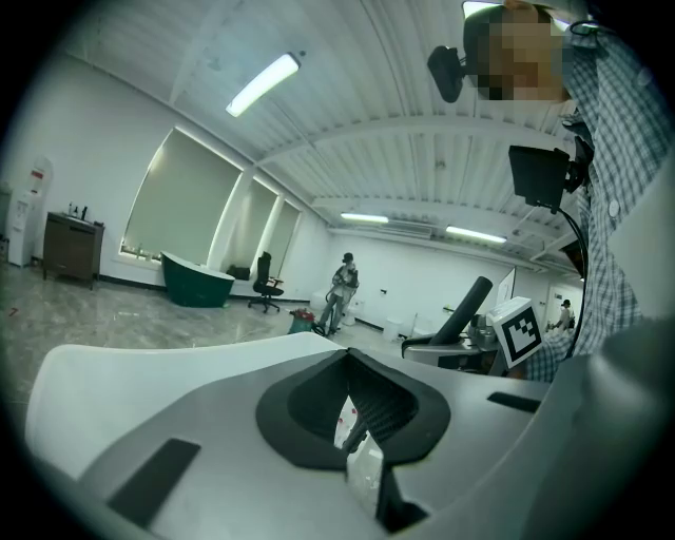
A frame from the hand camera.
Input: What depth would a depth sensor at the camera report for the surface at (385,328)? Tell me briefly.
Output: Close to 13.1 ft.
Input: What depth would a depth sensor at the camera report for the surface at (196,312)? Tell me briefly.
Output: Close to 6.6 ft.
Input: What depth would a depth sensor at the camera report for the surface at (196,251)? Tell me briefly.
Output: Close to 8.8 ft.
Input: What depth would a depth sensor at the camera report for the surface at (275,207)? Tell me briefly.
Output: Close to 13.2 ft.
Input: What depth would a depth sensor at the camera report for the surface at (471,245)? Tell me briefly.
Output: Close to 13.0 ft.
Input: What depth would a depth sensor at the camera report for the surface at (417,310)? Tell me briefly.
Output: Close to 14.5 ft.
